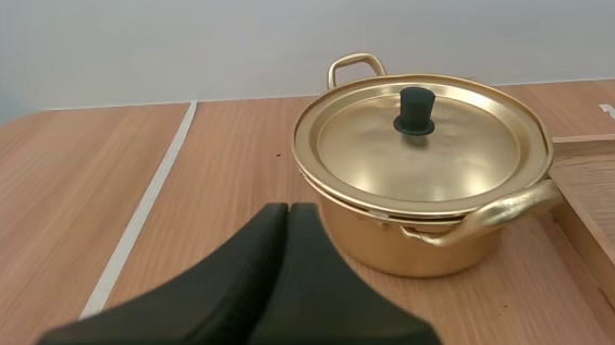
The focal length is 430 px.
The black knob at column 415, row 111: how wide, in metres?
0.020 m, roughly.
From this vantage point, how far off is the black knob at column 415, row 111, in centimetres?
The black knob at column 415, row 111 sits about 27.3 cm away.
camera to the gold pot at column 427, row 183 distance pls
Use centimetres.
Around 24.4 cm.
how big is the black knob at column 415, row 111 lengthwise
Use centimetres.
Roughly 3.3 cm.
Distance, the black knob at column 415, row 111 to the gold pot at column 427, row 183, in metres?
0.051 m or so.
